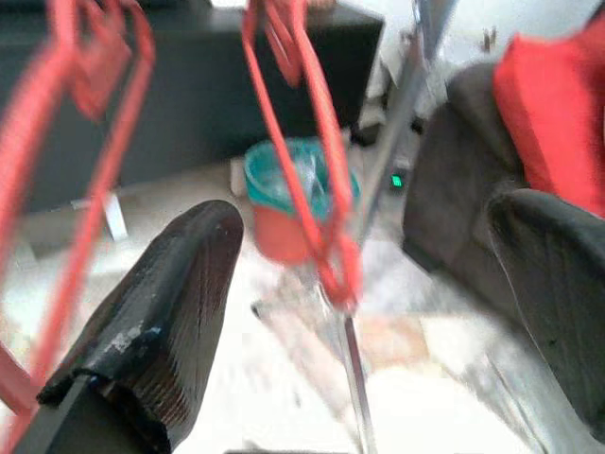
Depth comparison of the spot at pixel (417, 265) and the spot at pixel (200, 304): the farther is the spot at pixel (417, 265).
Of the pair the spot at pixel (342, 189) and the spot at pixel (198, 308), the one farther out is the spot at pixel (342, 189).
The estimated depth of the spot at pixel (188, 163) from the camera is 35 inches.
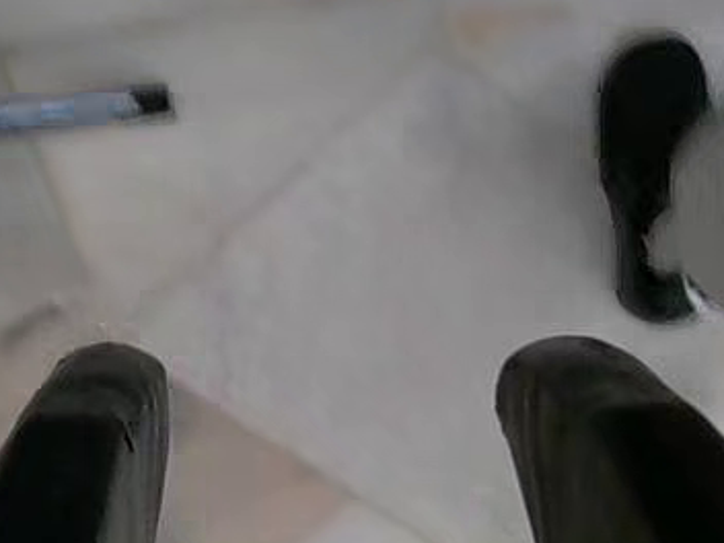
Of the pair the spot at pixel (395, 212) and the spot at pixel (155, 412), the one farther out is the spot at pixel (395, 212).
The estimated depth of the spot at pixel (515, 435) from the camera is 4 inches.
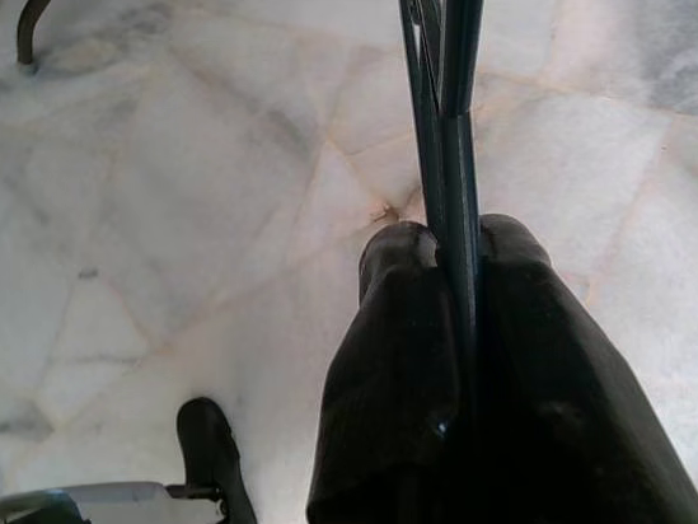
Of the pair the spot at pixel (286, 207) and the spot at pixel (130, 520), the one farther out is the spot at pixel (286, 207).
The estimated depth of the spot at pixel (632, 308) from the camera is 23 inches.
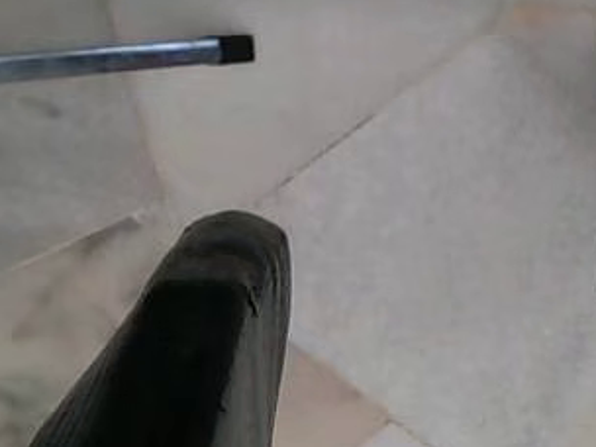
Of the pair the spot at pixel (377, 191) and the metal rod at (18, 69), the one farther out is the spot at pixel (377, 191).
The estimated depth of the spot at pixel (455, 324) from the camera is 26 inches.
